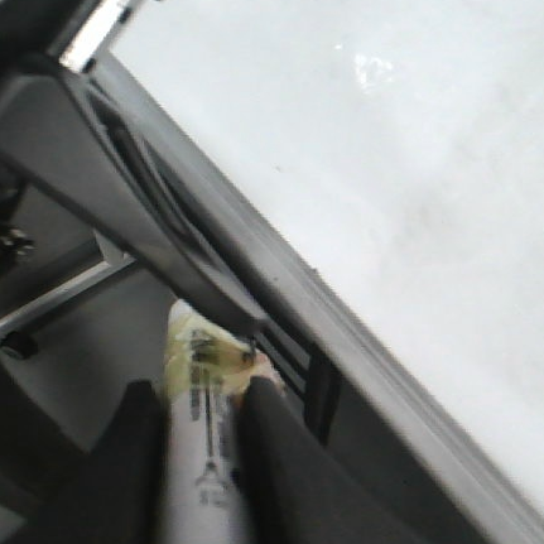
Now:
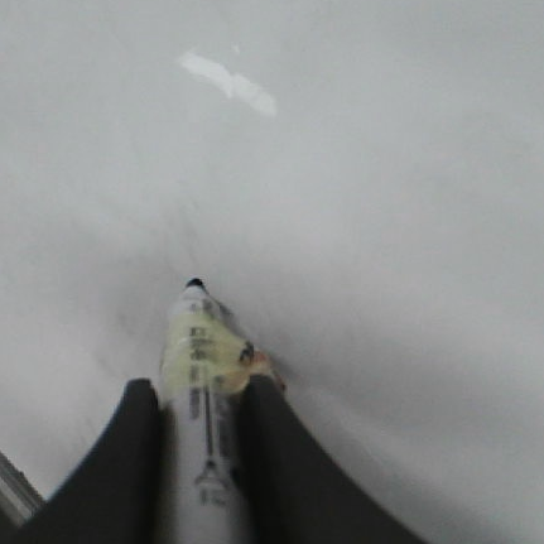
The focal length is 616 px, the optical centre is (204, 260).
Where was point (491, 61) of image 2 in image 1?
out of view
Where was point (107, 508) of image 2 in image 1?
on the gripper
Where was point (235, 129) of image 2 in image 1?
out of view
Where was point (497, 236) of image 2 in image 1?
out of view
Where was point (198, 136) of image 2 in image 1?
out of view
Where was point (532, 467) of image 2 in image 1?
out of view
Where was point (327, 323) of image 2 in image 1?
out of view
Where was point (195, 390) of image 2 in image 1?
moved
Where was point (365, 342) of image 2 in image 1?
out of view
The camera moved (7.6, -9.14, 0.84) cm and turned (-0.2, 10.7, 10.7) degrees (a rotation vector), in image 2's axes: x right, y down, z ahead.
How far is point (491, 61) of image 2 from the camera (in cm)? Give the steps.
Same point in image 1: out of view, so can't triangulate
Depth by eye ≈ 14.5 cm
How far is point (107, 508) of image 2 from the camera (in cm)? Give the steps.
Same point in image 1: it moves with the camera, so can't triangulate
Depth by eye ≈ 7.3 cm
